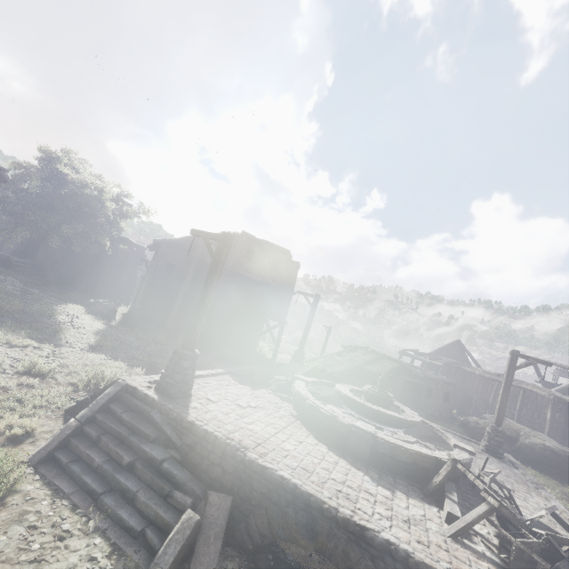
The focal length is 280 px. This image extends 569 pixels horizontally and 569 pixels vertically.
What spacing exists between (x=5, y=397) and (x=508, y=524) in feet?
42.6

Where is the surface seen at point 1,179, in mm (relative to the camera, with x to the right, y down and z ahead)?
(-12721, -4733, 12781)

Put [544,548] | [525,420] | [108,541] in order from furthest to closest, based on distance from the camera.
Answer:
[525,420] → [544,548] → [108,541]

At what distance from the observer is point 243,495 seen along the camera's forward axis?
5.70 m

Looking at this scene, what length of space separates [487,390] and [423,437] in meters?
27.4

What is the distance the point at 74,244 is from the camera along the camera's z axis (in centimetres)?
2517

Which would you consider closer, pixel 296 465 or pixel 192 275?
pixel 296 465

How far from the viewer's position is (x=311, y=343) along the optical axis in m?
74.7

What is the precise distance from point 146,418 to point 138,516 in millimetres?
2089

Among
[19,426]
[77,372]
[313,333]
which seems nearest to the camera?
[19,426]

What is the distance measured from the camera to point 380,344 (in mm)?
73500

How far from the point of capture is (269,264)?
2306 cm

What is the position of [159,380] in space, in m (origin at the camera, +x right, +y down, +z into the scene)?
(-3.45, 2.67, 7.87)

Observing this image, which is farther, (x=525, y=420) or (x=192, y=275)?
(x=525, y=420)

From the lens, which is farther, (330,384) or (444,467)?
(330,384)

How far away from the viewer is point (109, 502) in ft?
17.6

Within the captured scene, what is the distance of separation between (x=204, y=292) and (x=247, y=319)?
16622 millimetres

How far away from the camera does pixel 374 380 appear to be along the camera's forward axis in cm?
2595

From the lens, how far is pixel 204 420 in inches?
276

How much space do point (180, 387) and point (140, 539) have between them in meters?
3.25

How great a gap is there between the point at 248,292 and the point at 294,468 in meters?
17.8

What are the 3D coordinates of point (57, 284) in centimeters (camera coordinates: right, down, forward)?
(-2145, 4, 2686)

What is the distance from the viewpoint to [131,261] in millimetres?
32281
